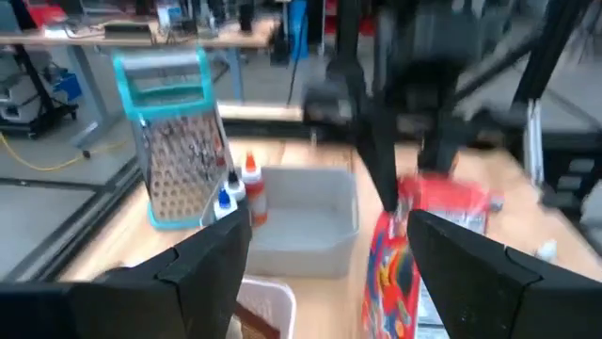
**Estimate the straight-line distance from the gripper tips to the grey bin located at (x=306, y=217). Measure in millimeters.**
383

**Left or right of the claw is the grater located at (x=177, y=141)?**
left

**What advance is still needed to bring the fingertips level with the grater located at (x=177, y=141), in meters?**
0.30

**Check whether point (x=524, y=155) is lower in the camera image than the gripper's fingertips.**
no

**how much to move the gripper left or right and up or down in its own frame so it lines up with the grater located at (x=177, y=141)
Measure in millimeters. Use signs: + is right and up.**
-182, -46

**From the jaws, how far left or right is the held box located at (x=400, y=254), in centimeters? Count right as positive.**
6

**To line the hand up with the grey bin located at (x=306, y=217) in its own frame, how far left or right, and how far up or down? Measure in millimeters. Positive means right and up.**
-7, -179

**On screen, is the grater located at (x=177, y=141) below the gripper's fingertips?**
no

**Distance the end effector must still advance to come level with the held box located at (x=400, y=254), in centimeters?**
8

